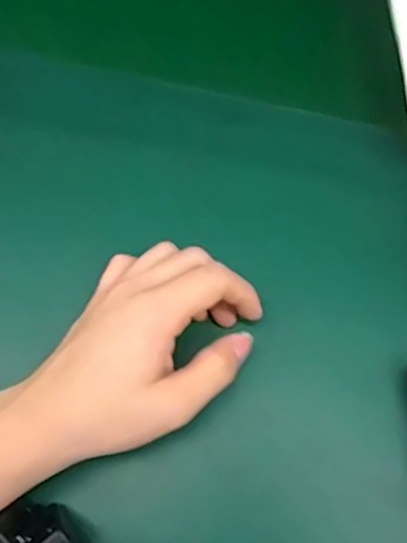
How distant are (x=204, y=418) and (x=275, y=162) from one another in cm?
16.9

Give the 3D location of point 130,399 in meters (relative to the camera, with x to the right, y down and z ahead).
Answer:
(-0.033, 0.059, 0.255)

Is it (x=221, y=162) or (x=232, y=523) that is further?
(x=221, y=162)

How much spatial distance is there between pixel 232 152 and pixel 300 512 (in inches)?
8.95

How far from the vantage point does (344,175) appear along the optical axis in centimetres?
34.6

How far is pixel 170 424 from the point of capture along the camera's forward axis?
0.26m

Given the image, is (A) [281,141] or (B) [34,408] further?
(A) [281,141]

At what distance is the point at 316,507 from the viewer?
1.015 ft

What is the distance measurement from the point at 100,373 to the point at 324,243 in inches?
6.52

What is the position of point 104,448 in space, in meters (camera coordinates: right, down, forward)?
(-0.046, 0.083, 0.260)

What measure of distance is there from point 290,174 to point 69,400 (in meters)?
0.20

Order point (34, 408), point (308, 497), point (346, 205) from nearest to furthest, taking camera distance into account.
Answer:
point (34, 408), point (308, 497), point (346, 205)

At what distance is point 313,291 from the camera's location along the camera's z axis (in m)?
0.35

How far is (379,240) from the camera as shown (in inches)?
13.17

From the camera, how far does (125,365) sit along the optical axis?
25.5 centimetres

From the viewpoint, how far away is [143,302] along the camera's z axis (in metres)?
0.26

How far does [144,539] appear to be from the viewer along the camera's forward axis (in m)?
0.32

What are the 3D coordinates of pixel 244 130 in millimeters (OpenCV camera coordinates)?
(27, -92, 371)

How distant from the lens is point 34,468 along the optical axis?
0.830ft

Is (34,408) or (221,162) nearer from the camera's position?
(34,408)

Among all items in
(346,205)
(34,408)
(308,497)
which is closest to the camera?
(34,408)

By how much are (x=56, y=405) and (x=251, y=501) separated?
0.446 ft

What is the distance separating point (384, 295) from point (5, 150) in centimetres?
25.8
